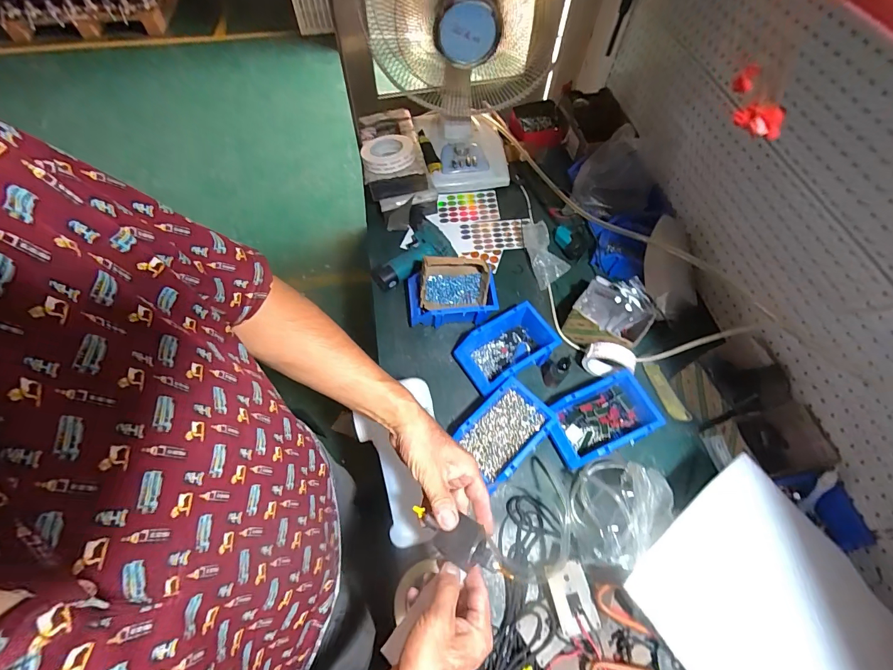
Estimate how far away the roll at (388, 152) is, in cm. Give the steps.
Edge pixels: (360, 154), (415, 154)
Physical size ~ 13.7 cm
Apparent size = 415 - 360 = 55 px
Focal length ~ 390 px
Depth = focal length * physical size / apparent size = 390 * 13.7 / 55 = 97.1 cm
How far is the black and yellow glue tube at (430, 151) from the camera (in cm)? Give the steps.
Edge pixels: (421, 129), (436, 171)
Physical size ~ 12.2 cm
Apparent size = sqrt((436 - 421)**2 + (171 - 129)**2) = 45 px
Depth = focal length * physical size / apparent size = 390 * 12.2 / 45 = 105.7 cm
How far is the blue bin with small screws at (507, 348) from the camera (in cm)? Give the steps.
Edge pixels: (464, 372), (547, 322)
Physical size ~ 19.9 cm
Apparent size = sqrt((547 - 464)**2 + (372 - 322)**2) = 97 px
Depth = focal length * physical size / apparent size = 390 * 19.9 / 97 = 80.0 cm
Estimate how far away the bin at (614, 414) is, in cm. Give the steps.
Edge pixels: (551, 441), (648, 394)
Physical size ~ 20.0 cm
Apparent size = sqrt((648 - 551)**2 + (441 - 394)**2) = 108 px
Depth = focal length * physical size / apparent size = 390 * 20.0 / 108 = 72.2 cm
